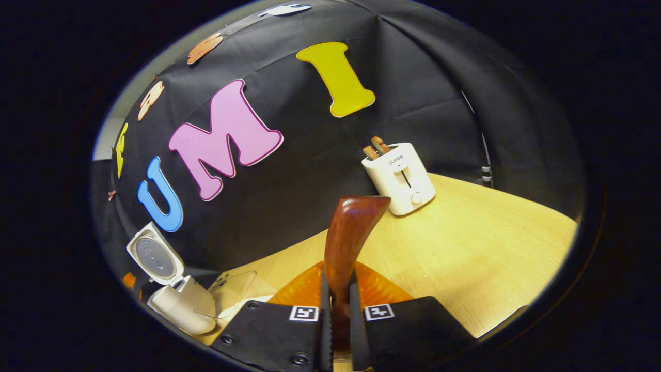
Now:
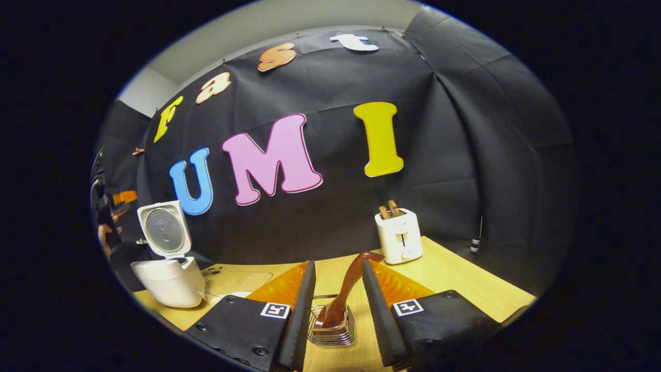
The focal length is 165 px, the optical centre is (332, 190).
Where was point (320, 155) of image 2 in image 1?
[271, 110]
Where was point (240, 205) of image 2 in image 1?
[207, 201]
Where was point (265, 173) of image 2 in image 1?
[217, 154]
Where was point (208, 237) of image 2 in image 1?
[198, 248]
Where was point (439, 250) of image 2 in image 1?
[453, 183]
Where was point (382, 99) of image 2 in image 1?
[327, 41]
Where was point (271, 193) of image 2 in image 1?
[232, 173]
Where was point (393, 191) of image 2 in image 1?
[374, 128]
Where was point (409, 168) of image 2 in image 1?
[383, 99]
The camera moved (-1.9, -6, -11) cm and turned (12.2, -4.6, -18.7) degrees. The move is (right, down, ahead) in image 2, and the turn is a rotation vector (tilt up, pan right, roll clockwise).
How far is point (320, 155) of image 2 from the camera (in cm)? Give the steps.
In image 1: (271, 110)
Lens distortion: too large to triangulate
Estimated depth ≈ 55.6 cm
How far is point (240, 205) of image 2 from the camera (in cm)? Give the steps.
In image 1: (207, 201)
Lens distortion: too large to triangulate
Estimated depth ≈ 58.1 cm
